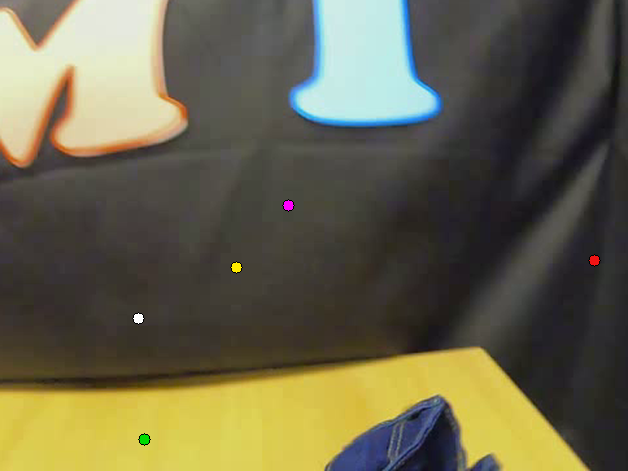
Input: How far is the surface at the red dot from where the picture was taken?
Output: 0.559 metres
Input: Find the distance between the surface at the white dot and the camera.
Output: 0.467 metres
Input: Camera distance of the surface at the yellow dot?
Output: 0.477 metres
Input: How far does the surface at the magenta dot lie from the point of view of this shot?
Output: 0.474 metres
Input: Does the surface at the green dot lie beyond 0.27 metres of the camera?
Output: yes
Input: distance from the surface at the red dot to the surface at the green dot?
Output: 0.702 metres
